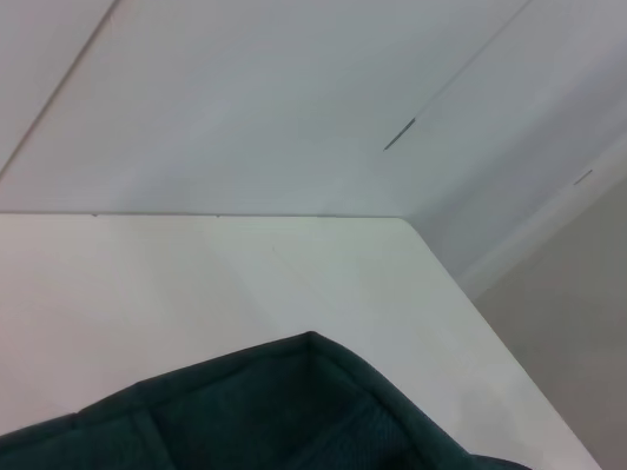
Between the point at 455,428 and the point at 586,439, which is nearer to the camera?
the point at 455,428

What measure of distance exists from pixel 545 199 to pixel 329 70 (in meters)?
0.788

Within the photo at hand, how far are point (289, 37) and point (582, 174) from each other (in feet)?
2.896

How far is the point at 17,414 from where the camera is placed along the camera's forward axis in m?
0.373

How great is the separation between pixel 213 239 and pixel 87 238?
0.123m

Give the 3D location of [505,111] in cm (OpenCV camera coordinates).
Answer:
(20.9, -13.5, 78.3)

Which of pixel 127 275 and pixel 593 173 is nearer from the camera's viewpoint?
pixel 127 275

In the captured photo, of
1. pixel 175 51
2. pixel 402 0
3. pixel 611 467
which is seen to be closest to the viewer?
pixel 175 51

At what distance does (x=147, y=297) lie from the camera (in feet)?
1.629

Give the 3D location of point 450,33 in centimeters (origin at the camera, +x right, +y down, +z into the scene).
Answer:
(10.9, -16.1, 57.3)

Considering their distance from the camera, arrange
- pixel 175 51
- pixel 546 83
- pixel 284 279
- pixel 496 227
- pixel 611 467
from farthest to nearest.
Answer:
pixel 611 467
pixel 496 227
pixel 546 83
pixel 284 279
pixel 175 51

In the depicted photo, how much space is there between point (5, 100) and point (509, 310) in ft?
4.294

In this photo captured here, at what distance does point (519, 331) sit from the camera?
1.525 metres

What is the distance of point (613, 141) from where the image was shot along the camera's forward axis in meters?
1.143

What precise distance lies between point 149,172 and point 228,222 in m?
0.130

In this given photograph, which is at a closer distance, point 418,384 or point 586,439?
point 418,384

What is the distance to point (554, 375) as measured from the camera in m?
1.497

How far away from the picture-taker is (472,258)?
128.4 cm

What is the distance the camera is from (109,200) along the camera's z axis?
51.2cm

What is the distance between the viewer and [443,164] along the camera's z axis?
82.0cm

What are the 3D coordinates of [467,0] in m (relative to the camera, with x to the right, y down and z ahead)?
(0.116, -0.178, 0.545)

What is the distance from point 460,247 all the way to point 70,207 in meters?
0.797

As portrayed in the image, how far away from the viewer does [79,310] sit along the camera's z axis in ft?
1.467
